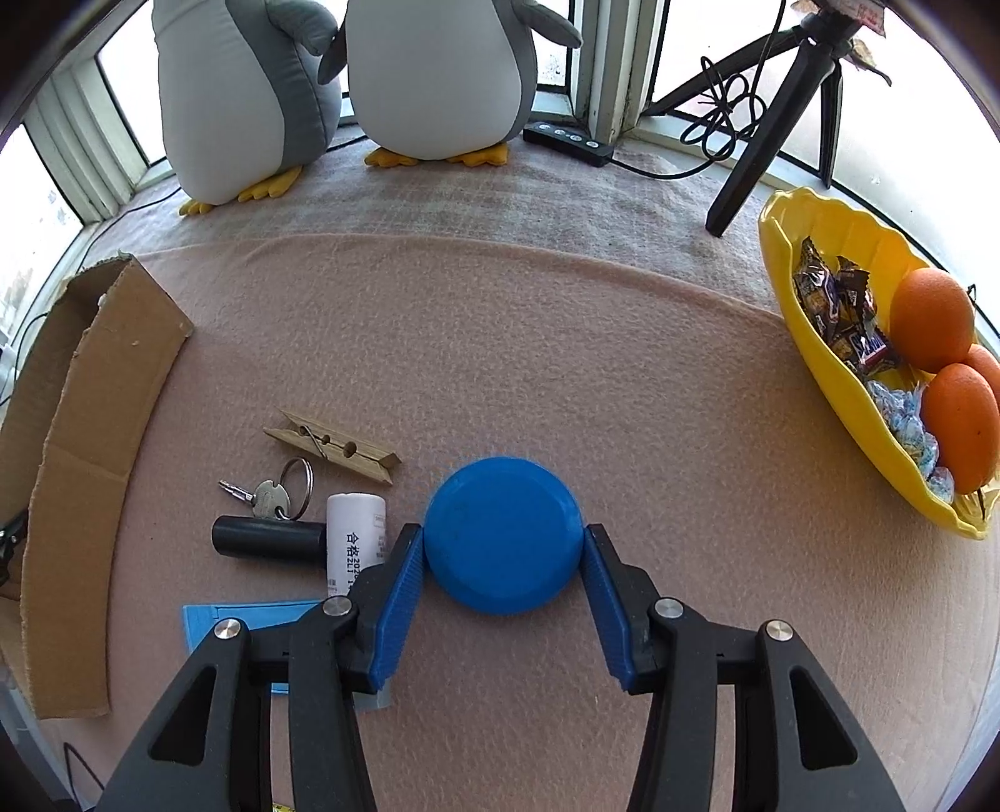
I'm about to grab the round blue lid at (501, 528). How wide is it? Answer in inches.
Answer: 1.9 inches
Say how far the wooden clothespin at (338, 446) is from the round blue lid at (501, 528). Answer in inches.
Answer: 2.6 inches
what is distance of the wooden clothespin at (338, 446) to the camera
Answer in inches.
Answer: 5.1 inches
